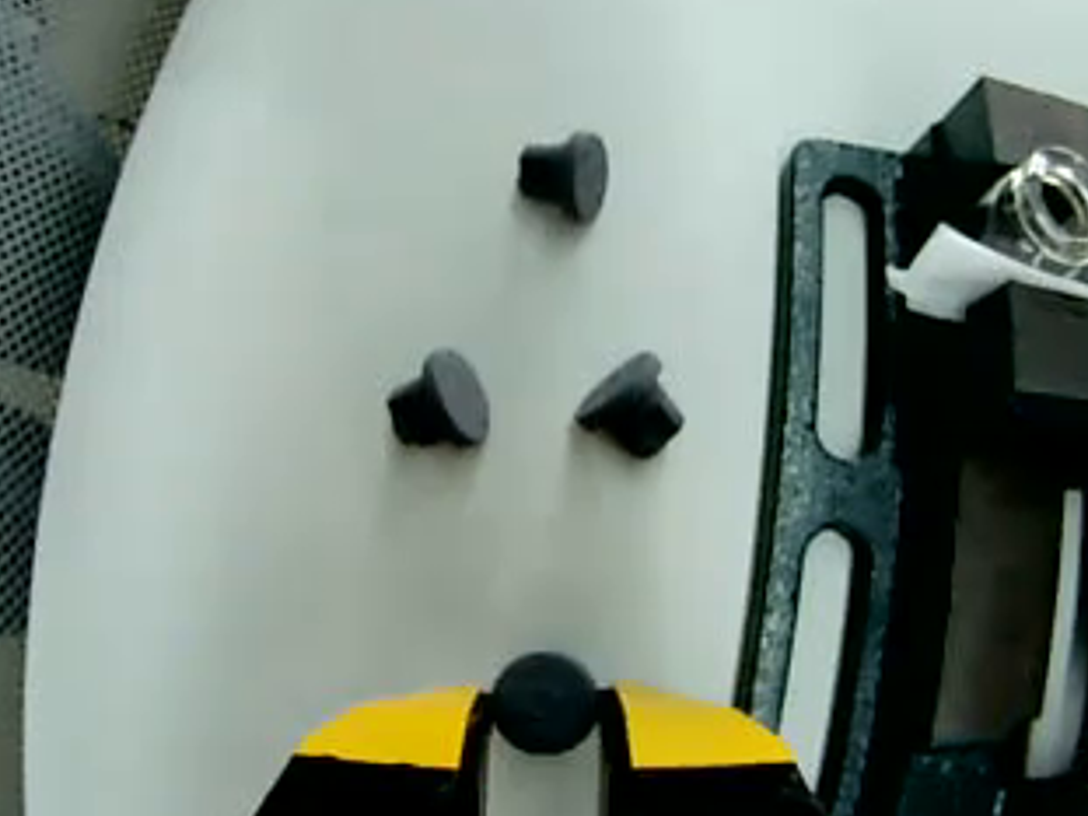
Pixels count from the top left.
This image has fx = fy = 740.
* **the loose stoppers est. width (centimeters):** 1.8
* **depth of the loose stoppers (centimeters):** 13.2
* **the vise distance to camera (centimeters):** 11.0
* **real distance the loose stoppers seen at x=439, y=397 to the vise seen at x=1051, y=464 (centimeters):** 11.5
